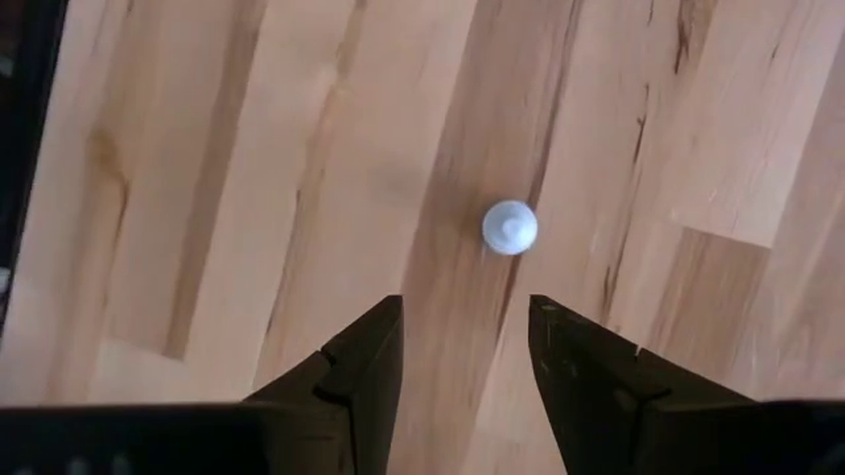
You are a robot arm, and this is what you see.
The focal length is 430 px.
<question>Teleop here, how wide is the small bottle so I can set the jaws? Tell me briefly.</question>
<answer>1.8 cm, roughly.</answer>
